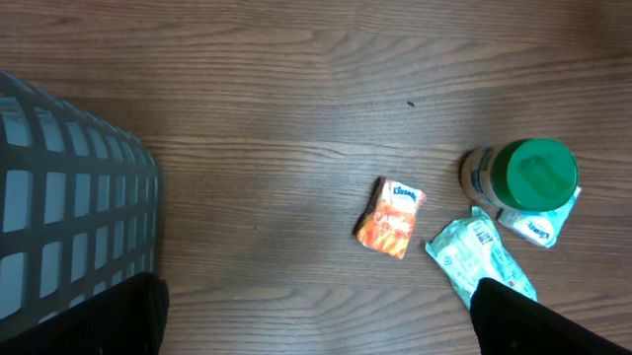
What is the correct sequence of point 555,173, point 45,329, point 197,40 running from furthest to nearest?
1. point 197,40
2. point 555,173
3. point 45,329

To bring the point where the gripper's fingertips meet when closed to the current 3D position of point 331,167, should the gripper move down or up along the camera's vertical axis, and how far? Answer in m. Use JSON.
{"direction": "up", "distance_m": 0.046}

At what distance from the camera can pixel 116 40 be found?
34.6cm

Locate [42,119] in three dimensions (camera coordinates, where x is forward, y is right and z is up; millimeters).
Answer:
(162, -140, 30)

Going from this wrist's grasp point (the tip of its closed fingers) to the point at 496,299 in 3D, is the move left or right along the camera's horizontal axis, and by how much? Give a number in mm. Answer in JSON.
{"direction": "right", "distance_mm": 48}

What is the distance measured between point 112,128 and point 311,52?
0.692 ft

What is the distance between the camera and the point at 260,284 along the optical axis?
0.35 m

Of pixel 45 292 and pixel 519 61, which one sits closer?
pixel 45 292

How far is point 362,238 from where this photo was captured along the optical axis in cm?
33.3

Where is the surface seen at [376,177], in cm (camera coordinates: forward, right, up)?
(35.7, 6.6, 0.1)

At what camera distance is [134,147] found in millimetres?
286

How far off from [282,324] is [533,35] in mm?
434

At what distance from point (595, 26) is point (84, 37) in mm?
575

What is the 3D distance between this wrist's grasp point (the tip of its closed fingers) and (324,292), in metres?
0.28

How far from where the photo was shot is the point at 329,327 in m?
0.36

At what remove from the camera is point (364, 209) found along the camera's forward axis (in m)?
0.36

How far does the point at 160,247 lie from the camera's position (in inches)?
13.74

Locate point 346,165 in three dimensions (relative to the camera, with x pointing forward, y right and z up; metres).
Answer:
(0.356, 0.032, 0.015)

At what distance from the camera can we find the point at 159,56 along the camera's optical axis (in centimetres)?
34.8

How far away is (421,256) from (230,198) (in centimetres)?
22.2

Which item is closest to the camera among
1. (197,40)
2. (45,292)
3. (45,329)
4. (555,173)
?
(45,329)

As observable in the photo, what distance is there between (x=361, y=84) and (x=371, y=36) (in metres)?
0.05

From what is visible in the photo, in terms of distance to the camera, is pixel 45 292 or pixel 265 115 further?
pixel 265 115

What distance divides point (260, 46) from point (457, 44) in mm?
222

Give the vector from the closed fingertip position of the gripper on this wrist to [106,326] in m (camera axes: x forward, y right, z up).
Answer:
(-0.023, -0.047, 0.000)

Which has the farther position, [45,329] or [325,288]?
[325,288]

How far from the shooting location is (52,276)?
17.0cm
